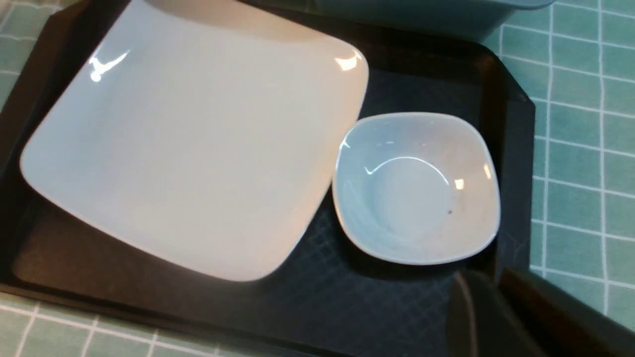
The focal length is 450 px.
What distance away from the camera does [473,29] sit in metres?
0.41

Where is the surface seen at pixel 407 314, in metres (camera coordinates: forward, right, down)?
(0.348, 0.062, 0.098)

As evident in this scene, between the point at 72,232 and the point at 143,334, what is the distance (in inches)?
4.05

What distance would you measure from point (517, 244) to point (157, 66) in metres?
0.34

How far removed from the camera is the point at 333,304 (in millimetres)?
349

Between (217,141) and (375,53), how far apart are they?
172 mm

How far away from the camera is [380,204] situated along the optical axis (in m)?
0.37

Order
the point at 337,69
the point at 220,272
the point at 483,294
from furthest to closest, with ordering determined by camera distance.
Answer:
1. the point at 337,69
2. the point at 220,272
3. the point at 483,294

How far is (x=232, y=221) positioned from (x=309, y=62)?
15.9cm

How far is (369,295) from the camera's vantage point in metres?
0.35

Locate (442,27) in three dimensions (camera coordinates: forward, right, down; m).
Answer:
(0.412, 0.105, -0.145)

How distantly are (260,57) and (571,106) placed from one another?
0.29 m

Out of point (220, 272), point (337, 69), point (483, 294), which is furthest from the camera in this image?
point (337, 69)

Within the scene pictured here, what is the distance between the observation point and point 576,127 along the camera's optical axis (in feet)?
1.36

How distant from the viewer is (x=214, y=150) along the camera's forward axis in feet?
1.27

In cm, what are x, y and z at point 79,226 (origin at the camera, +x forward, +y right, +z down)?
(36.7, -20.1, 3.2)

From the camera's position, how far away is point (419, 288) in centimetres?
35.4

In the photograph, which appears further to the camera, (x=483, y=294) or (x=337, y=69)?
(x=337, y=69)

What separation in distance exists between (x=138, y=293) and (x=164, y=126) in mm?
143

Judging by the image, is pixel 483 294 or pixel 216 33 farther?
pixel 216 33

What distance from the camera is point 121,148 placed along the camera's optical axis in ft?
1.26

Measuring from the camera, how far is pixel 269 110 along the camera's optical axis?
39.7 centimetres
